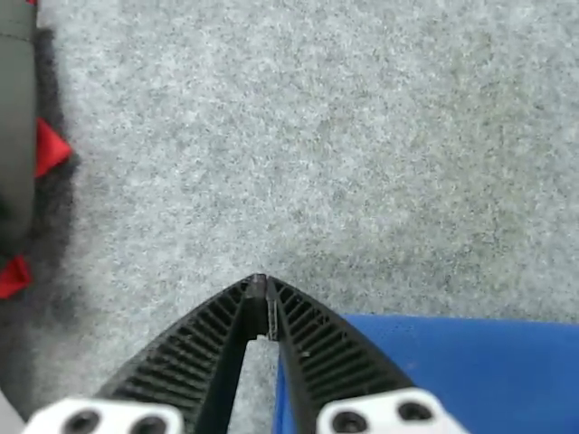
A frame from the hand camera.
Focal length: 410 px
How far is the blue shirt near (452,371) from where the picture was taken? A rough figure will do.
The estimated depth of the blue shirt near (452,371) from the camera is 0.13 m.
What distance separates the surface at (18,71) from the camera? A rough figure will do.
The estimated depth of the surface at (18,71) from the camera is 0.15 m.
What is the true 3D distance from the surface at (544,164) to the surface at (417,289)? A rough figure will do.
The segment joining the surface at (544,164) and the surface at (417,289) has a length of 0.07 m.
the surface at (388,366) or the surface at (544,191) nearer to camera
Looking at the surface at (388,366) and the surface at (544,191), the camera sits closer to the surface at (388,366).
Could you estimate how far the surface at (258,198) is from the camera? A rough figure will do.
The depth of the surface at (258,198) is 0.16 m.
